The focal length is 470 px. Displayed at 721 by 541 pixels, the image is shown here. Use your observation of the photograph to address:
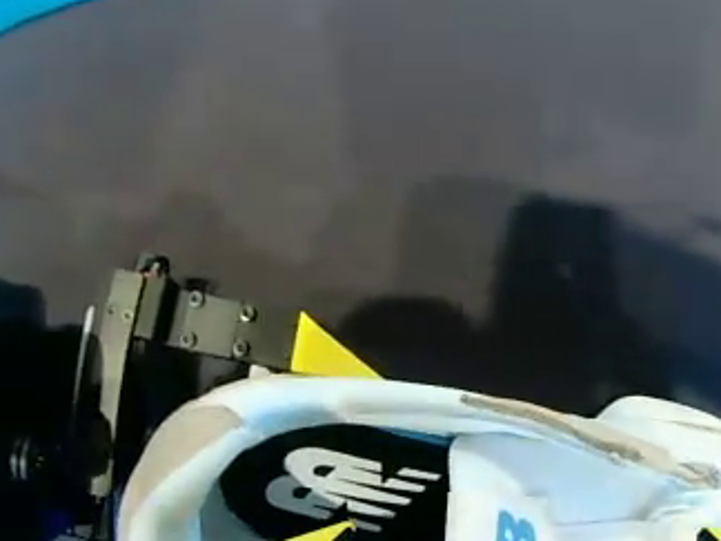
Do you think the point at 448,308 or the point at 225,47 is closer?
the point at 448,308

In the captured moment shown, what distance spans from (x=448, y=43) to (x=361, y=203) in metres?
0.103

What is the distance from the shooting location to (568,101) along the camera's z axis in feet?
0.737

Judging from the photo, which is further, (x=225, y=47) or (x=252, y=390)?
(x=225, y=47)

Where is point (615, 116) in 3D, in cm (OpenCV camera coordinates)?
(13.1, -9.1, 22.3)

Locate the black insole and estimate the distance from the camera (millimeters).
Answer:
[346, 486], 154 millimeters

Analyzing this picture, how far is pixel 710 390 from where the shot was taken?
19.2cm

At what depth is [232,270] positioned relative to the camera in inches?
8.31

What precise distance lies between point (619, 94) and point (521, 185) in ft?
0.295

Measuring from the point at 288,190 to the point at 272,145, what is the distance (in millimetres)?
26

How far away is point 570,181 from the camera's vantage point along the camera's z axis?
0.215 m

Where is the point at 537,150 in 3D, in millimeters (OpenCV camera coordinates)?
(84, -63, 219)

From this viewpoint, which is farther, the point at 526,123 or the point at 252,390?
the point at 526,123

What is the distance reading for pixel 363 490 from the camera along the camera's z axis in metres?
0.154

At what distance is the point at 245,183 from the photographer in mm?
219

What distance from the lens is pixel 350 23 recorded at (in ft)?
0.776

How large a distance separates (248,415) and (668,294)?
20.8cm

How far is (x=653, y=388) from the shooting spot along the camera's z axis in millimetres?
194
